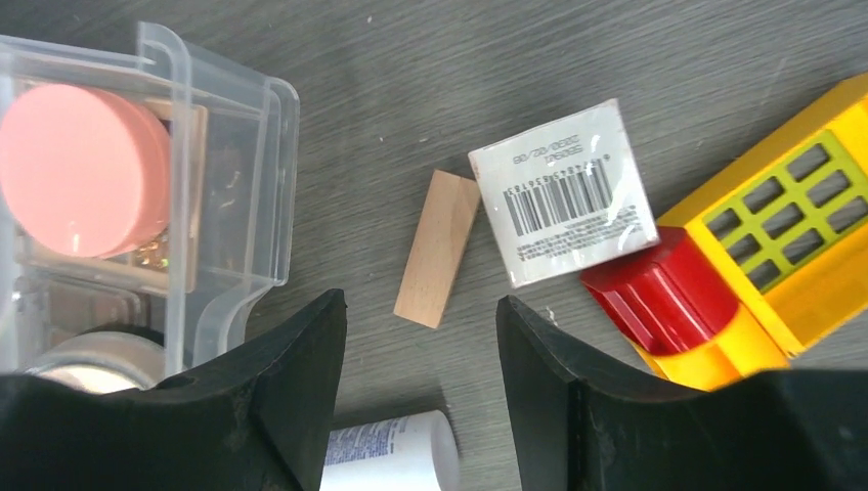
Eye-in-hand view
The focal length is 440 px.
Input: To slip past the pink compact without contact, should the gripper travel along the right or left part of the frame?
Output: right
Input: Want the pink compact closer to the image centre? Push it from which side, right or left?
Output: left
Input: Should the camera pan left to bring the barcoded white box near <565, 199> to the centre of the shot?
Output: no
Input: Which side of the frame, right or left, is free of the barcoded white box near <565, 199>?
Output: left
